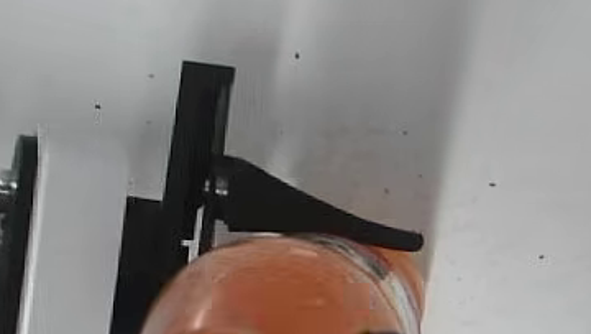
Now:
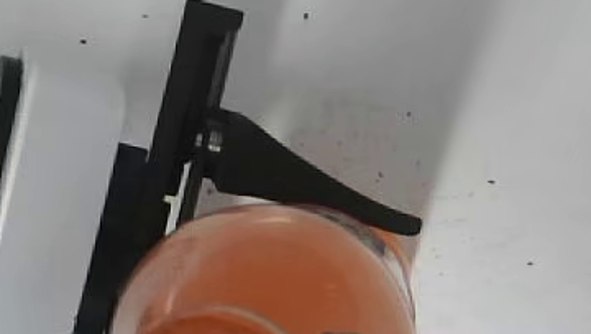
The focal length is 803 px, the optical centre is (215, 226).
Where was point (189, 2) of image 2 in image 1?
[185, 65]
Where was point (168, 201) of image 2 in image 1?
[186, 245]
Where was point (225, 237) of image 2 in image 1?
[223, 270]
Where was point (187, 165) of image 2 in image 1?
[201, 210]
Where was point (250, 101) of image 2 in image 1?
[253, 141]
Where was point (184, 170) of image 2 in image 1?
[198, 214]
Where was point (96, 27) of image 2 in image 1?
[107, 91]
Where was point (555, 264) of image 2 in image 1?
[564, 256]
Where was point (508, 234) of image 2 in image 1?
[514, 233]
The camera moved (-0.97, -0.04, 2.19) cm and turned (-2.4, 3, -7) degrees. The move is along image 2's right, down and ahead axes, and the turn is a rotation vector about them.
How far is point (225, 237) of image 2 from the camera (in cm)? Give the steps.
Match in image 1: (223, 270)
Lens distortion: small
With the camera's turn undone = (223, 270) rotated by (2.4, -3, 7) degrees = (178, 235)
Parallax in x = 178 - 225 = -47 px
Pixels from centre = 178 - 215 = -37 px
Depth = (focal length × move right - pixels from centre × move ahead) / parallax = (803 × (-0.97) - (-37) × 2.19) / (-47) = (-778.91 - (-81.03)) / (-47) = -697.88 / (-47) = 14.8 cm
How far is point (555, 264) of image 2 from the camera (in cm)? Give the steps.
Match in image 1: (564, 256)
Lens distortion: small
With the camera's turn undone = (564, 256) rotated by (2.4, -3, 7) degrees = (511, 261)
Parallax in x = 511 - 555 = -44 px
Pixels from centre = 511 - 215 = 296 px
Depth = (focal length × move right - pixels from centre × move ahead) / parallax = (803 × (-0.97) - 296 × 2.19) / (-44) = (-778.91 - 648.24) / (-44) = -1427.15 / (-44) = 32.4 cm
